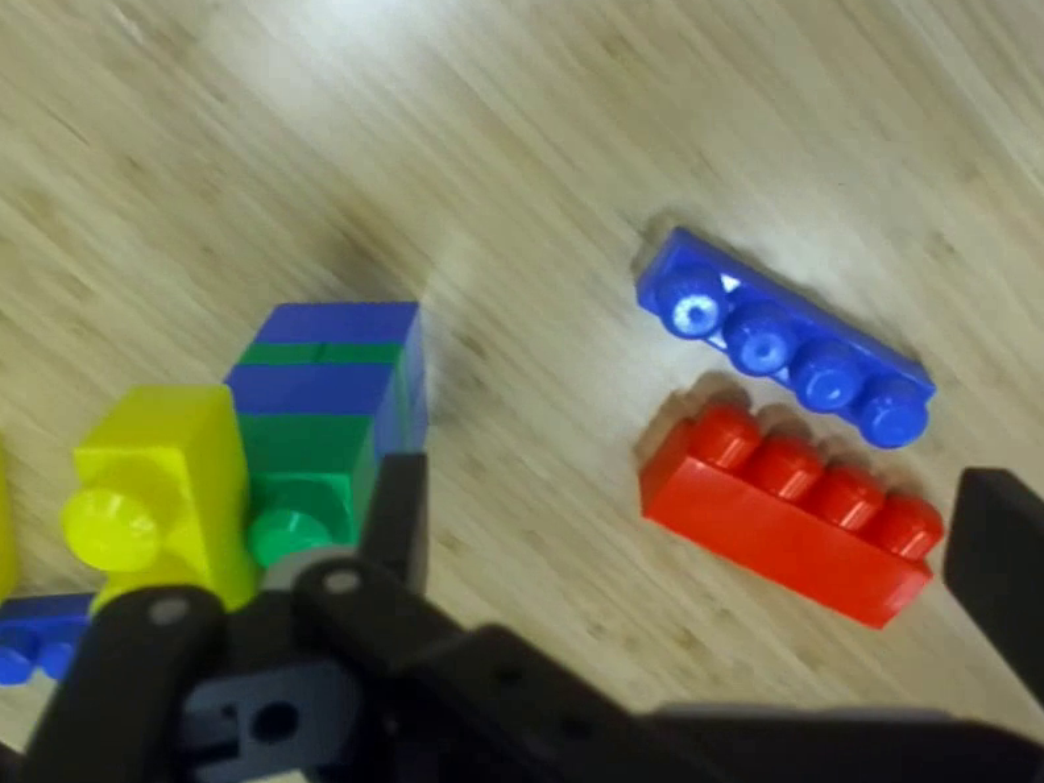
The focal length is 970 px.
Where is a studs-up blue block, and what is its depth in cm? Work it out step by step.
Position in the image: (38, 625)
Edges: (35, 596), (39, 668)
Size in the image = sqrt((39 - 35)^2 + (668 - 596)^2) = 72 px
Real size: about 3.7 cm
Depth = focal length * real size / size in the image = 970 * 3.7 / 72 = 49.8 cm
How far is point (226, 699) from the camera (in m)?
0.109
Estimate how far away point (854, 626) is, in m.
0.492
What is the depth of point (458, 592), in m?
0.499
